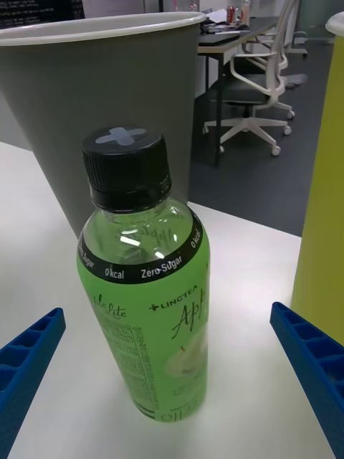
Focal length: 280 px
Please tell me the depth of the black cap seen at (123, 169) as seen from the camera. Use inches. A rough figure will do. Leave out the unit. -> 4
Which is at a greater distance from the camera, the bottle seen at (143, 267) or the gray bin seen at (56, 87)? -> gray bin
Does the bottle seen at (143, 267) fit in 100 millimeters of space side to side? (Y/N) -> Y
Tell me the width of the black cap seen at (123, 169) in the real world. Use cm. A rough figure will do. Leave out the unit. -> 3
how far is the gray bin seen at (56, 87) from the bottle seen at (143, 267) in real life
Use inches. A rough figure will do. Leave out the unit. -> 7
